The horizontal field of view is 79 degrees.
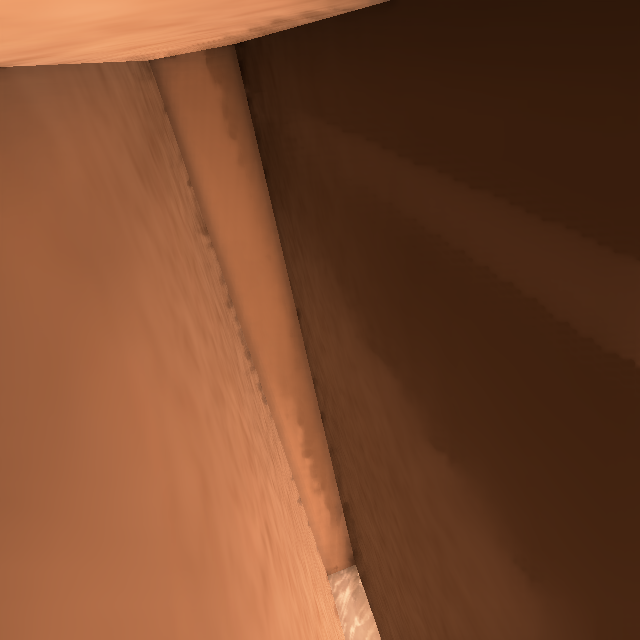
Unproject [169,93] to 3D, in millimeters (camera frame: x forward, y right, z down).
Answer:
(795, -307, -462)

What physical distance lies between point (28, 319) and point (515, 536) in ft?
0.901

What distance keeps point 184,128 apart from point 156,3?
896 millimetres

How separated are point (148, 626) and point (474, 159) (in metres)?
0.212

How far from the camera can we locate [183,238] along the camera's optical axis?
1.557ft

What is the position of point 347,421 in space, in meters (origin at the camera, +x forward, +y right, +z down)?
(0.808, 0.057, 0.211)

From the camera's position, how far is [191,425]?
0.245m

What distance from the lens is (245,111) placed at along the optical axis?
85.1cm

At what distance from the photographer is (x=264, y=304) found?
3.699 feet

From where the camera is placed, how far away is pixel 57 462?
3.95 inches

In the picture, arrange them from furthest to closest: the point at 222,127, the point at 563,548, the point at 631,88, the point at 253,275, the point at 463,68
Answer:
1. the point at 253,275
2. the point at 222,127
3. the point at 563,548
4. the point at 463,68
5. the point at 631,88

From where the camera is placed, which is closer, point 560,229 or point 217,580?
point 560,229

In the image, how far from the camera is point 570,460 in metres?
0.169

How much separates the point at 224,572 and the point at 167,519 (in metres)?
0.084

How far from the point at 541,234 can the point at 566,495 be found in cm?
12.1

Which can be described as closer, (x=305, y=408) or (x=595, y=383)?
(x=595, y=383)

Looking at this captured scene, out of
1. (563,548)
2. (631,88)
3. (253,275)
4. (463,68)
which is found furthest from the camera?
(253,275)

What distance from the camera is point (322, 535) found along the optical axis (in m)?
1.937

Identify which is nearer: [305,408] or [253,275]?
[253,275]

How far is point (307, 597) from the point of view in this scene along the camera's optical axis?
0.655 meters

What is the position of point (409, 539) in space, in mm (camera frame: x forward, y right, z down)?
(552, 127, 311)

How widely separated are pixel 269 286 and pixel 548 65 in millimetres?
1000

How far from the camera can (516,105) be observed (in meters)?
0.141
